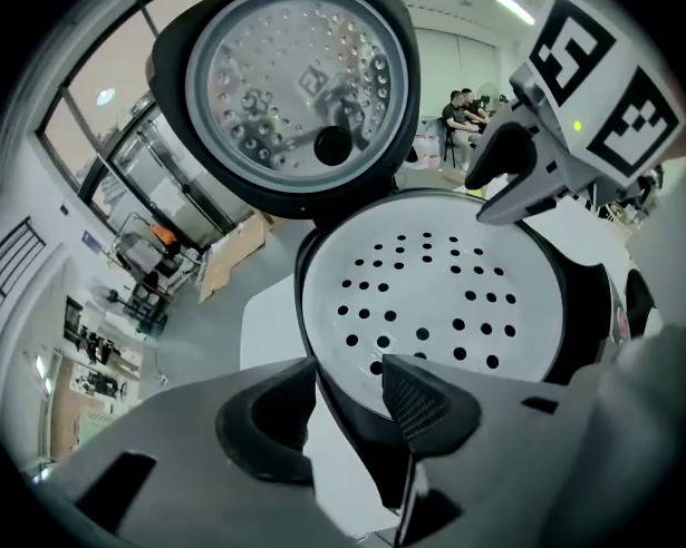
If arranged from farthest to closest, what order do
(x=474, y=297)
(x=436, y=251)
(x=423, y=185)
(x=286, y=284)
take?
(x=423, y=185), (x=286, y=284), (x=436, y=251), (x=474, y=297)

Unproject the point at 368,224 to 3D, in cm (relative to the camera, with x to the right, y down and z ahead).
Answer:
(3.1, -6.1, 20.2)

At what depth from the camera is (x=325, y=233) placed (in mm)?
212

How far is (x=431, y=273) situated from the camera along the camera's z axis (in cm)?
17.1

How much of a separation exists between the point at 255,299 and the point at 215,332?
1678mm

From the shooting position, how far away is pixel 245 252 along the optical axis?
214.2 centimetres

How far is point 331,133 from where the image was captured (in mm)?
156

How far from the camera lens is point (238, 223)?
270.5cm

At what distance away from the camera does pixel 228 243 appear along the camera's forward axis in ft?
8.16

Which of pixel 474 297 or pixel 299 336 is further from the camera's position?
pixel 299 336

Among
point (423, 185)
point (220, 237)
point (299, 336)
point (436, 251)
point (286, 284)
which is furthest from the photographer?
point (220, 237)

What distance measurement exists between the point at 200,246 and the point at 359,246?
358.4cm

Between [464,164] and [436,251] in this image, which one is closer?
[436,251]

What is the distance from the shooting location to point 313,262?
0.576 ft

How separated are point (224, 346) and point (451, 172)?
363.8 centimetres

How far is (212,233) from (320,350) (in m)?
3.42

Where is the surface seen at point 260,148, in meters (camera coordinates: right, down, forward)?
(-0.084, -0.127, 0.138)

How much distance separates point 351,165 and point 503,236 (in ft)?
0.66

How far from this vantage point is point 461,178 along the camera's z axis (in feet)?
6.06

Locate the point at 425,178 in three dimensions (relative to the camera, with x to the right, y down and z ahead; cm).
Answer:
(109.0, -127.5, 192.9)

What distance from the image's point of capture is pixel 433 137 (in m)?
1.89

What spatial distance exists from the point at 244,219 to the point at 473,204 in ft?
10.90

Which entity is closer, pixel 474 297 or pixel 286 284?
pixel 474 297
